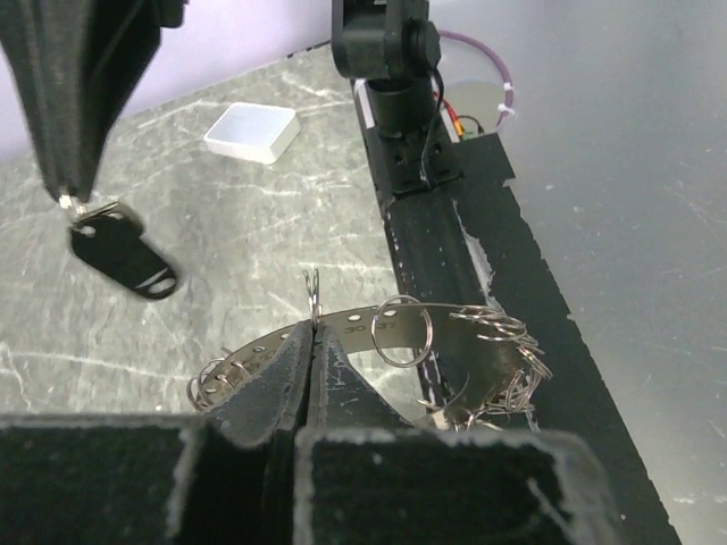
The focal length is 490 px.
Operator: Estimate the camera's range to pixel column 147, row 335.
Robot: 461 millimeters
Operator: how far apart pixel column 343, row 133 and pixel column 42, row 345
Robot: 395 millimeters
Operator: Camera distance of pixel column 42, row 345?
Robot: 488 millimeters
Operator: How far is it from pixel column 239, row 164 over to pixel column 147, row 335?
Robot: 229 millimeters
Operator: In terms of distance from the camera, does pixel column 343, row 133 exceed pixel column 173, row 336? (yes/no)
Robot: yes
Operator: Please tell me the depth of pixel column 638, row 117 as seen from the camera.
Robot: 459 millimeters
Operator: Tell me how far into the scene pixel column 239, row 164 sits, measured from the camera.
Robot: 574 millimeters
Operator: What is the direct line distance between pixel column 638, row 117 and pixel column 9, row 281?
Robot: 699 millimeters
